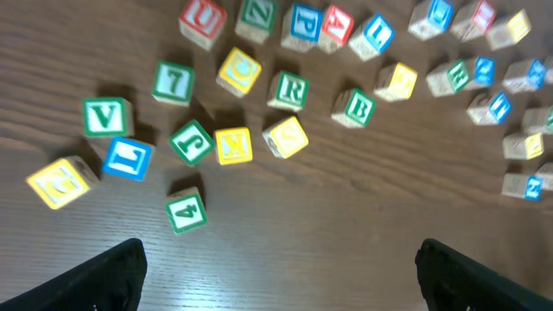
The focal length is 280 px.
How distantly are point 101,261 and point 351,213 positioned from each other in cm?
28.9

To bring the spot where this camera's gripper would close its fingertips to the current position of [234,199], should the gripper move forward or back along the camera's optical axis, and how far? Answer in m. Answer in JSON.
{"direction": "forward", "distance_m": 0.192}

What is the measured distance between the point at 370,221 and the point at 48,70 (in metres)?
0.35

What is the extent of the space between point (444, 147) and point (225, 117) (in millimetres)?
288

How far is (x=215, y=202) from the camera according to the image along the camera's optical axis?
281 mm

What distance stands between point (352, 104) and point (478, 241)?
0.969 ft

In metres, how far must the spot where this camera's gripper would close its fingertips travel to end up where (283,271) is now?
0.23

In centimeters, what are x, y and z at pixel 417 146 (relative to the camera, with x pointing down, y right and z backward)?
(-1.2, 17.6, -35.4)

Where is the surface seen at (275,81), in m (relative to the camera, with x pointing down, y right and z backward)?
(-0.074, -0.003, -0.278)

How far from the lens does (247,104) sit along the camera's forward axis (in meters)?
0.28

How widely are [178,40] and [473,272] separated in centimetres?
27.6

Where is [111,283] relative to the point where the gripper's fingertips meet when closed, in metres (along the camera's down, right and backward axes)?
(0.003, -0.047, 0.015)

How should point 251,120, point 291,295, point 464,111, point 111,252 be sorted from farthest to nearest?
point 464,111 > point 291,295 > point 251,120 > point 111,252

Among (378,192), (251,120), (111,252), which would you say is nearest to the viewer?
(111,252)

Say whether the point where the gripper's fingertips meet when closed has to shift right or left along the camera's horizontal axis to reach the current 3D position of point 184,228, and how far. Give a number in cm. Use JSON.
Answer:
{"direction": "left", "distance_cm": 8.1}

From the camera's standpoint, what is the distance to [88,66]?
9.47 inches

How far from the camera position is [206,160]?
27.6 centimetres

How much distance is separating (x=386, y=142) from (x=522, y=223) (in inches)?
11.21

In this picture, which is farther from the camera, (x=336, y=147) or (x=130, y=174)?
(x=336, y=147)

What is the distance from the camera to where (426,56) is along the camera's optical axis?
350 mm

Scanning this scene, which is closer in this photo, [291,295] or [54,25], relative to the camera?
[54,25]

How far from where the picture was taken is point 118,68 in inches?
9.76

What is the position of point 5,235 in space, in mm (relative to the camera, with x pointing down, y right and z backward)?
(66, -226, -230)

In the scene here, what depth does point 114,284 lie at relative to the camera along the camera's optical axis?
0.08 m

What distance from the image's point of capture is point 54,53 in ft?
0.76

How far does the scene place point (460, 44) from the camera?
0.37 metres

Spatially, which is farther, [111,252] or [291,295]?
[291,295]
